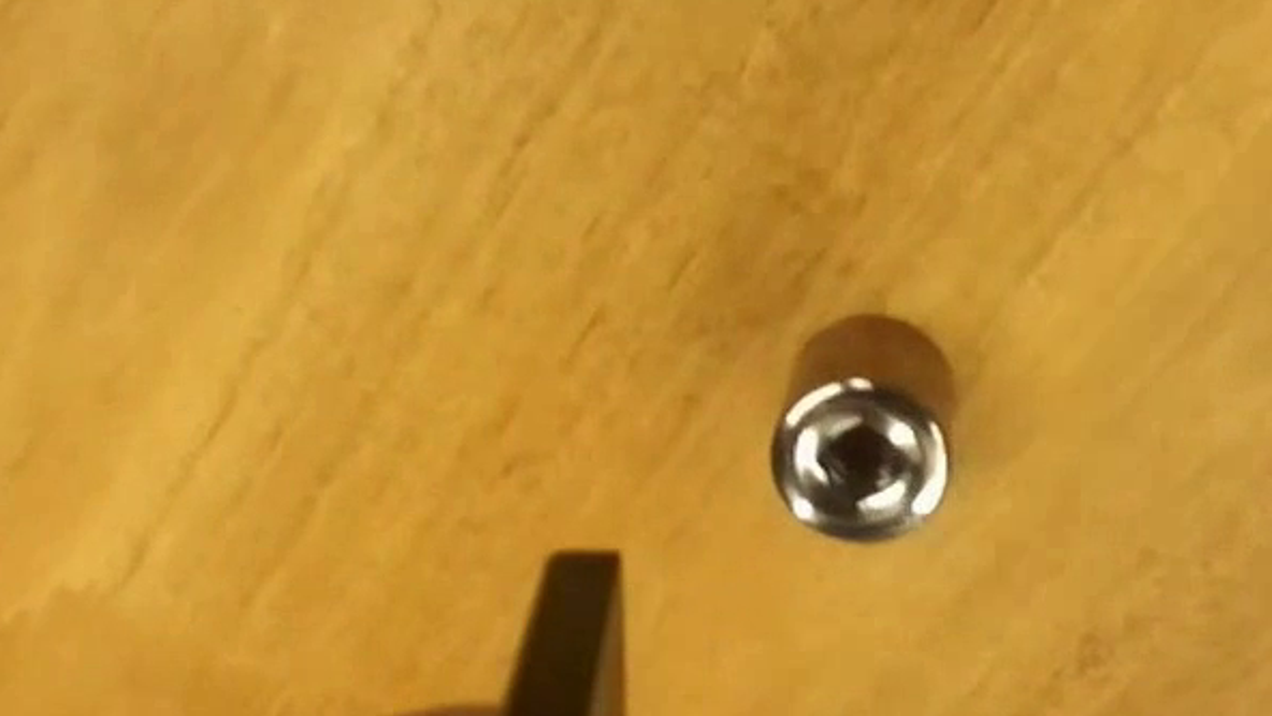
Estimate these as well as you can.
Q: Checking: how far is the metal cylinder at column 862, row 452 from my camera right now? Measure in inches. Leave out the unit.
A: 9.1
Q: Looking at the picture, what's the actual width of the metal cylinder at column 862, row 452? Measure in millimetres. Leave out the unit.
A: 24
